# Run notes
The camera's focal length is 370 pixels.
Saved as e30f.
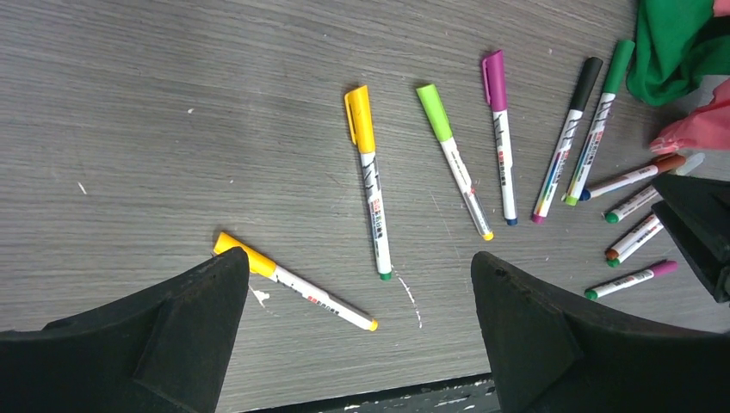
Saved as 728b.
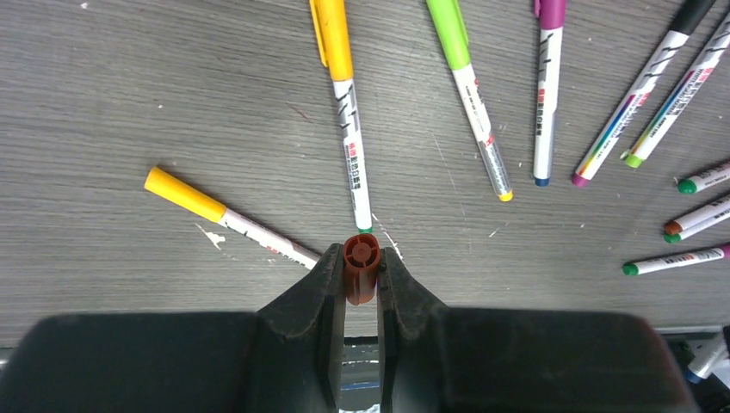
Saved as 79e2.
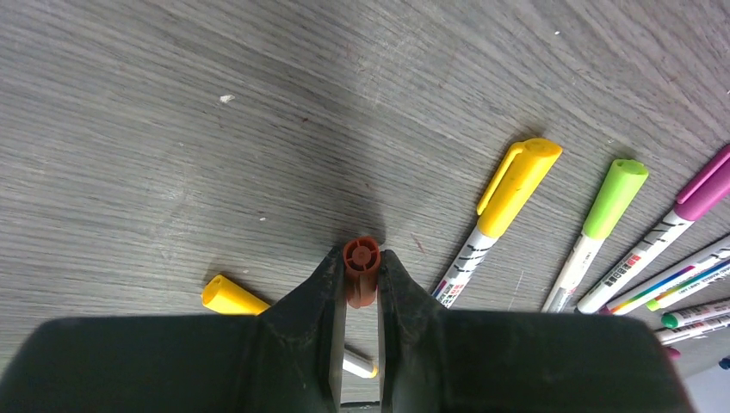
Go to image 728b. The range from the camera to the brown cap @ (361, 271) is 11.2 cm.
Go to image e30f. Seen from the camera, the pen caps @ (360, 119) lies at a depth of 23.2 cm.
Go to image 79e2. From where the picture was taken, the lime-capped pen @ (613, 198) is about 14.8 cm away.
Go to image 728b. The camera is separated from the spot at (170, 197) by 19.2 cm.
